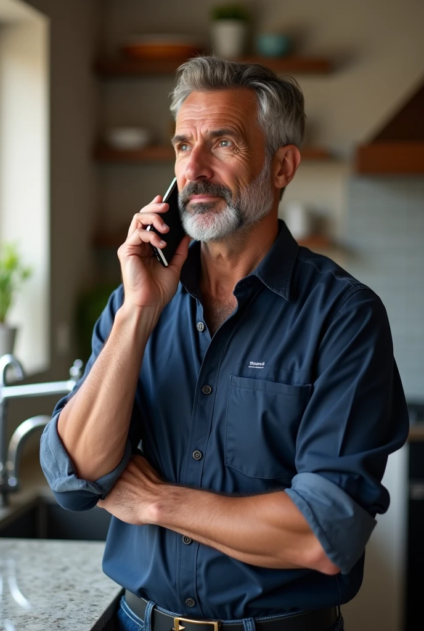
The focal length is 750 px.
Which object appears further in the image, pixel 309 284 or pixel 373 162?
pixel 373 162

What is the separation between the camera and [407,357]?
157 inches

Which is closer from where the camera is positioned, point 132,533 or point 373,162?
point 132,533

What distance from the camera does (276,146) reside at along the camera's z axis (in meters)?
1.52

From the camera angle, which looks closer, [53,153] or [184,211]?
[184,211]

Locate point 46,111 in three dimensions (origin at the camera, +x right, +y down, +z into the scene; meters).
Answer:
(-0.68, -0.84, 3.07)

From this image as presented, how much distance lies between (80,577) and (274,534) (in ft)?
2.01

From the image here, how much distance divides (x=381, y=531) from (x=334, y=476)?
2.16m

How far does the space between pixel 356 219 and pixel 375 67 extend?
0.78 meters

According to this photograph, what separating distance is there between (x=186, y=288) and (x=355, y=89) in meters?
2.78

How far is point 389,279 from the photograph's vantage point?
3.99 meters

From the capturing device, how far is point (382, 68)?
12.7ft

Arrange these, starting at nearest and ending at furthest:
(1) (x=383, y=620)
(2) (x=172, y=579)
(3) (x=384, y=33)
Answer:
(2) (x=172, y=579)
(1) (x=383, y=620)
(3) (x=384, y=33)

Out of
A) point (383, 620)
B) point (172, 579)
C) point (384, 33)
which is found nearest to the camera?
point (172, 579)

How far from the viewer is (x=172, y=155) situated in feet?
12.4

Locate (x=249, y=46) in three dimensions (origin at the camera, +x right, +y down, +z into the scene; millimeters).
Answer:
(193, -1396, 3891)

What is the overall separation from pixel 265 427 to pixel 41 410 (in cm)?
195

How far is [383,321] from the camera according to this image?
1.30m

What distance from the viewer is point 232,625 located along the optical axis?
1268mm

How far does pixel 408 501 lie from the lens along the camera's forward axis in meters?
3.25

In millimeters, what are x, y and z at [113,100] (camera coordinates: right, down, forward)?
(-525, -1144, 3982)

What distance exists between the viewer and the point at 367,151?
139 inches

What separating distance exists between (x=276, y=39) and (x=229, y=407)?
2.81 metres
